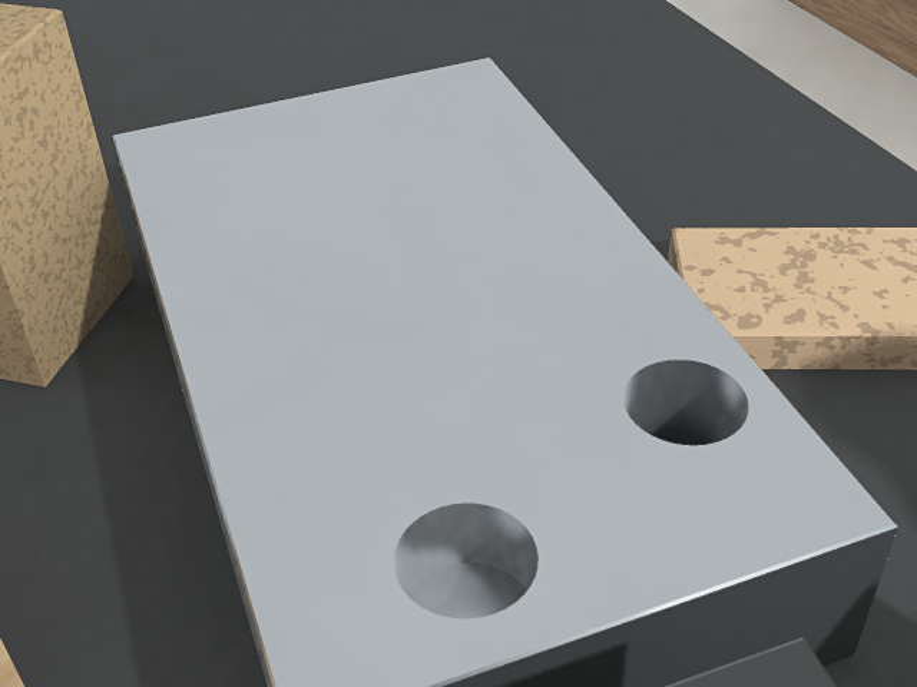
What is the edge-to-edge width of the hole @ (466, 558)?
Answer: ~0.025 m
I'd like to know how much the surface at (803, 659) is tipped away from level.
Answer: ~1 degree
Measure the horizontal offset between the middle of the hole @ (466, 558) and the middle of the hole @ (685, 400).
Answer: ~0.058 m
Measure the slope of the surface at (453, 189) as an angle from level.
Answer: ~0 degrees
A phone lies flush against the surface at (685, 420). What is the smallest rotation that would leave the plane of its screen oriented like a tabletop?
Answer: ~90 degrees
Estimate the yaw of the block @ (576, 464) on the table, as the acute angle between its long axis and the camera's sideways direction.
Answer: ~69 degrees
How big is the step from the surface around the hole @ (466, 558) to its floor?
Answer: ~0.018 m
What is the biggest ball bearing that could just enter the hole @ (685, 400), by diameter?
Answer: ~0.025 m
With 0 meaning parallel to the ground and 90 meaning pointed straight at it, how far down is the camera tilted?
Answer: ~41 degrees
